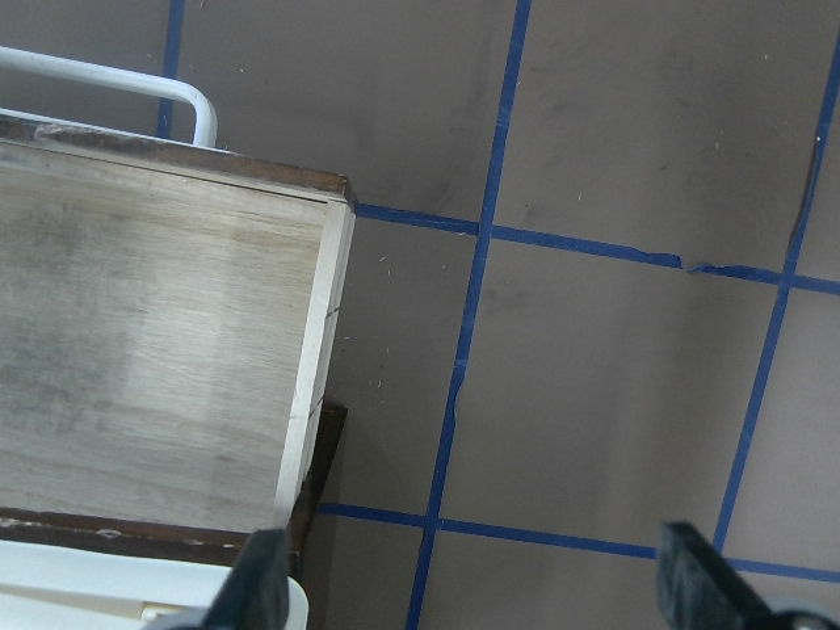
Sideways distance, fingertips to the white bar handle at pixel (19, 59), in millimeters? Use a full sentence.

Laterally, the white bar handle at pixel (19, 59) lies away from the gripper tips by 215 millimeters to the left.

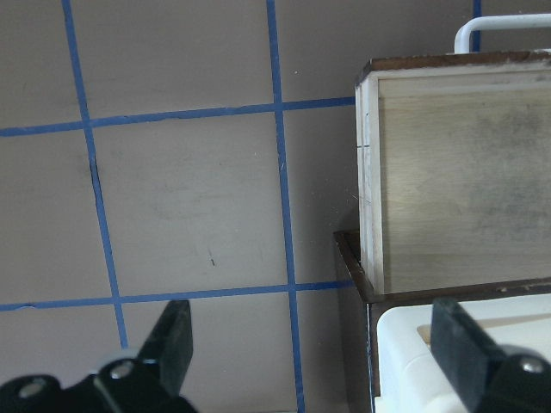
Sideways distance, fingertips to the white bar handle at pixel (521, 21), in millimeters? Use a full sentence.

Laterally, the white bar handle at pixel (521, 21) lies away from the gripper tips by 186 millimeters to the right.

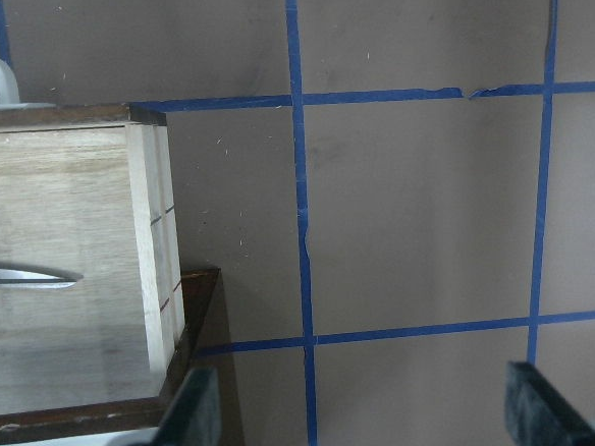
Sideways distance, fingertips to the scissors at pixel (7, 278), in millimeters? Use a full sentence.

Laterally, the scissors at pixel (7, 278) lies away from the gripper tips by 223 millimeters to the left.

